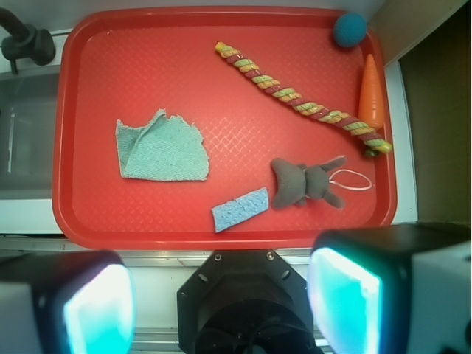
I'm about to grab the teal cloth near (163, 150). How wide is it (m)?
0.100 metres
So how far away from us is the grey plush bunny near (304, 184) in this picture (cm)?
26.6 centimetres
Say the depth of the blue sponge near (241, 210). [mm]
272 millimetres
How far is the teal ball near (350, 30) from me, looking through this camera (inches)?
11.2 inches
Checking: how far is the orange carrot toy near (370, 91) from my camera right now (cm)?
28.6 centimetres
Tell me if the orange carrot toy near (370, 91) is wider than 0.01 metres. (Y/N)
Y
